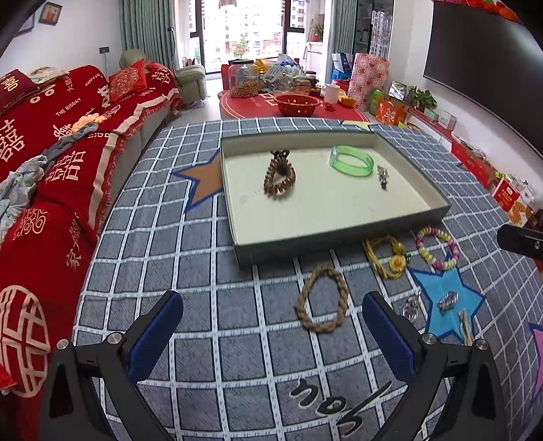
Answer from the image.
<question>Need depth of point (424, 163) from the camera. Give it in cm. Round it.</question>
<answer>36 cm</answer>
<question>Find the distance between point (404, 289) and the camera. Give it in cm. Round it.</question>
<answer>18 cm</answer>
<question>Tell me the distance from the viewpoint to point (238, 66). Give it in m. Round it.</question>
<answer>1.07 m</answer>
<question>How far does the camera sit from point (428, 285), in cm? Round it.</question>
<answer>18 cm</answer>
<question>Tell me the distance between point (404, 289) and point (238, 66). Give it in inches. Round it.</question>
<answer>55 in</answer>
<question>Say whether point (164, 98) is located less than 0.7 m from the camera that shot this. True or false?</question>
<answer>false</answer>
